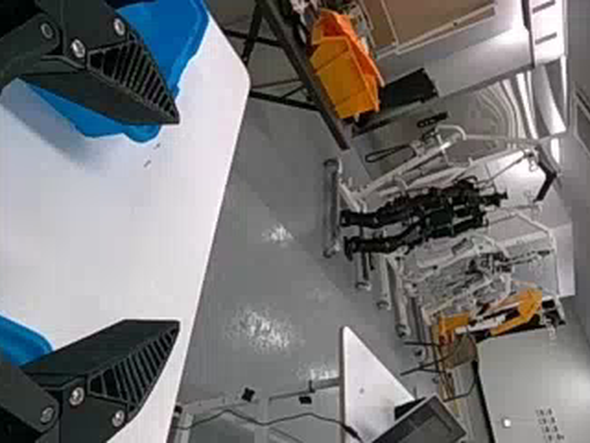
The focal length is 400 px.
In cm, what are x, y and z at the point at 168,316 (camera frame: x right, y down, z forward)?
(-14.7, 11.1, 47.6)

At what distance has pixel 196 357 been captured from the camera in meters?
1.615

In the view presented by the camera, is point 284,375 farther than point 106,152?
Yes

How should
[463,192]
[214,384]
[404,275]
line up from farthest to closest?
[404,275] > [463,192] > [214,384]

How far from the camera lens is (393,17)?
10.862ft

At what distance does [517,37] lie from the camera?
450.6 cm

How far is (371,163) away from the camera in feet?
15.800

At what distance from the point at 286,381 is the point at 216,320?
0.616m

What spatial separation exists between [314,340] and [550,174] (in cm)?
209.7

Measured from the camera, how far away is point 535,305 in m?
5.502

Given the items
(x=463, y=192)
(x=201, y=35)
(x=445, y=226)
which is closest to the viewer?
(x=201, y=35)

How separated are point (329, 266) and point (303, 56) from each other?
1.977 m

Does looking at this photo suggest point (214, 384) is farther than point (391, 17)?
No

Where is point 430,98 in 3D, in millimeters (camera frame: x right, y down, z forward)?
(1647, -1491, 4752)

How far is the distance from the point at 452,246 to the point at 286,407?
3.676 m

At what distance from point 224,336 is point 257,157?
1.209m

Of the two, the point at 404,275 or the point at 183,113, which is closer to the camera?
the point at 183,113

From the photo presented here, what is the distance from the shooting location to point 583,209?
222.02 inches

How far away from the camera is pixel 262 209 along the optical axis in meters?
2.448

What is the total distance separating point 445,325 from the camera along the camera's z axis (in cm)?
616.1

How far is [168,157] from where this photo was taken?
21.99 inches

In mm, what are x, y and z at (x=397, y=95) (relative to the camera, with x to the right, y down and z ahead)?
(1298, -1601, 4984)

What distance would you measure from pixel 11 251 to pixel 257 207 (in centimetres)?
205.1
